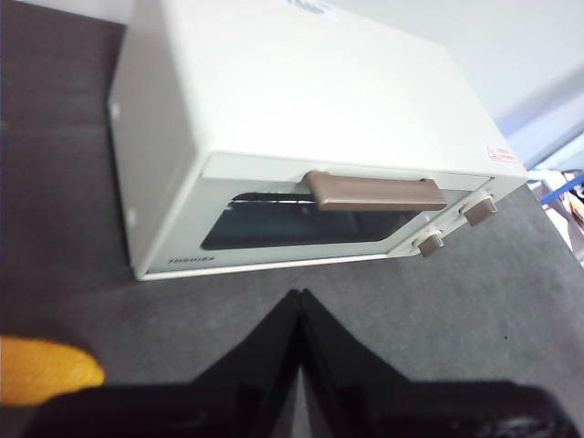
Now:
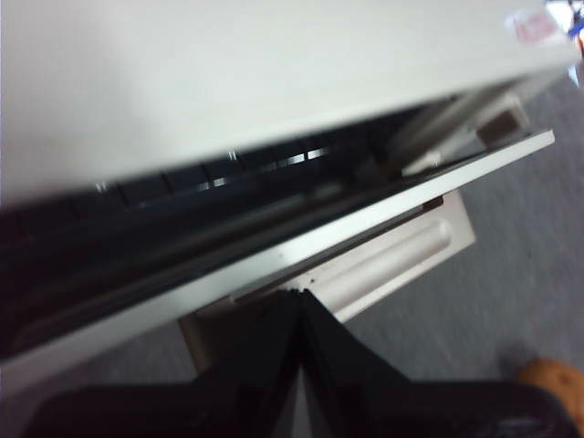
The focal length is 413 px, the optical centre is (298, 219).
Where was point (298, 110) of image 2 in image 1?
[376, 155]
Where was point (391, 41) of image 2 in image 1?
[419, 140]
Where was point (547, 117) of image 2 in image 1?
[528, 242]
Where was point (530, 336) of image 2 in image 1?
hidden
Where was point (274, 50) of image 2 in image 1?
[366, 130]
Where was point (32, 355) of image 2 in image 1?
moved
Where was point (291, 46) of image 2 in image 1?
[373, 130]
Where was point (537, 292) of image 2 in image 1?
[511, 366]
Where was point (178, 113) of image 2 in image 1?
[329, 142]
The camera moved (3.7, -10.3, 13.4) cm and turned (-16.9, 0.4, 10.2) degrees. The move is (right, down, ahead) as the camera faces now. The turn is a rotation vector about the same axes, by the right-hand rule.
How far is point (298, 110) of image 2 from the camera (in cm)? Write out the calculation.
Match in image 1: (376, 155)
Lens distortion: small
Without the rotation = (376, 155) rotated by (16.9, -0.4, -10.2) degrees = (355, 6)
Disparity in y = 6 - 110 = -104 px
Pixels from centre = 6 - 219 = -213 px
Depth = (focal length * move down - pixels from centre * move ahead) / disparity = (413 * (-10.3) - (-213) * 13.4) / (-104) = (-4253.9 - (-2854.2)) / (-104) = -1399.7 / (-104) = 13.5 cm
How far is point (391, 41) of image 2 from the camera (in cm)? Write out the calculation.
Match in image 1: (419, 140)
Lens distortion: small
Without the rotation = (419, 140) rotated by (16.9, -0.4, -10.2) degrees = (401, -21)
Disparity in y = -21 - 41 = -62 px
Pixels from centre = -21 - 219 = -240 px
Depth = (focal length * move down - pixels from centre * move ahead) / disparity = (413 * (-10.3) - (-240) * 13.4) / (-62) = (-4253.9 - (-3216)) / (-62) = -1037.9 / (-62) = 16.7 cm
